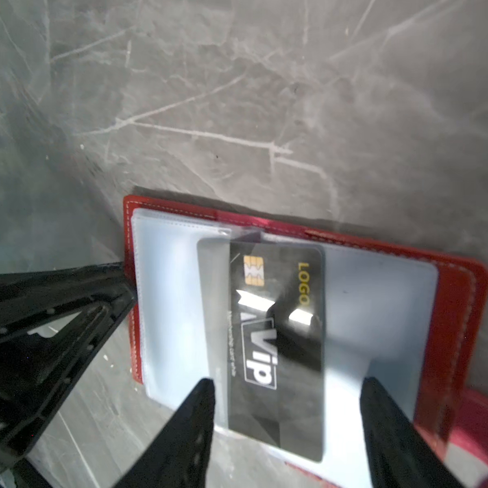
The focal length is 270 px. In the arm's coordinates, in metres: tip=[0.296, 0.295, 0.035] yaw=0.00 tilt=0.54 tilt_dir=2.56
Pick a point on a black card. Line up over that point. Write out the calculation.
Black card: at (279, 338)
Spot straight below the gripper: (298, 368)
Offset right in the picture ≈ -0.008 m
Offset up in the picture ≈ 0.011 m
Picture right, in the arm's axes = (cos(yaw), sin(yaw)) = (cos(0.00), sin(0.00)) = (1.000, 0.000)
Picture up, in the arm's axes = (-sin(yaw), cos(yaw)) = (0.000, 1.000)
Move = offset right * picture right + offset up * picture up = -0.008 * (1.000, 0.000) + 0.011 * (0.000, 1.000) = (-0.008, 0.011) m
Target = tip + move = (0.296, 0.295) + (-0.008, 0.011) = (0.288, 0.306) m
Length of the move = sqrt((-0.008)^2 + 0.011^2) = 0.014 m
Lined up to begin with (within 0.02 m)? 0.014 < 0.02, so yes
